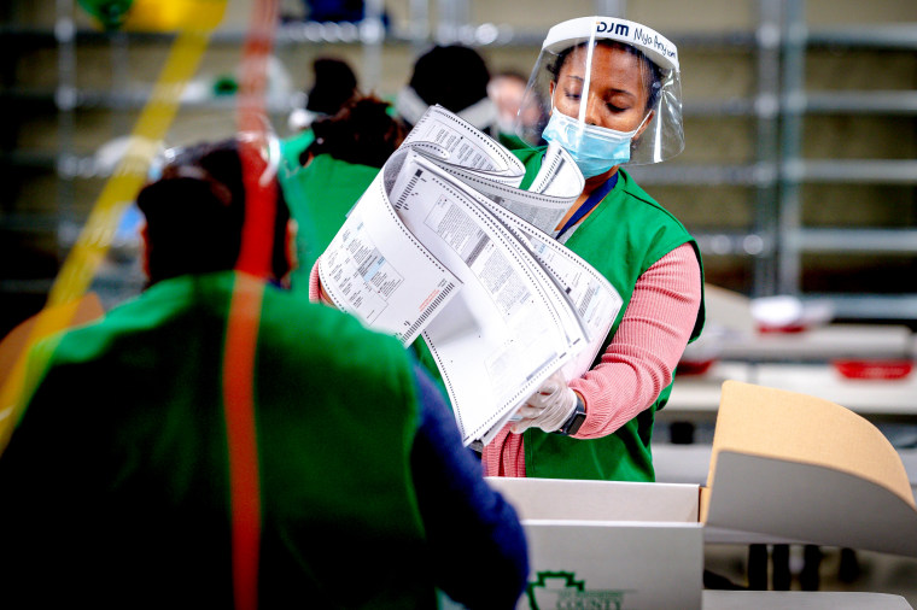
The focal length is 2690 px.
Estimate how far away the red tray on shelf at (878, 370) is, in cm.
672.5
